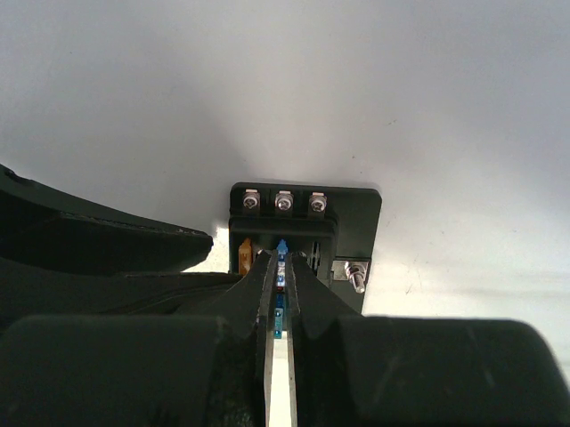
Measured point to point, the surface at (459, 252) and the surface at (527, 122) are 67 mm apart.
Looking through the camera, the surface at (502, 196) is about 163 mm away.
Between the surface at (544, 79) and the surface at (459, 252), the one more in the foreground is the surface at (544, 79).
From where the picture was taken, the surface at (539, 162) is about 155 mm away.
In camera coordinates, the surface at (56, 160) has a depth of 156 mm.
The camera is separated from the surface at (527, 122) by 148 mm.
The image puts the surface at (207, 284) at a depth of 130 mm.
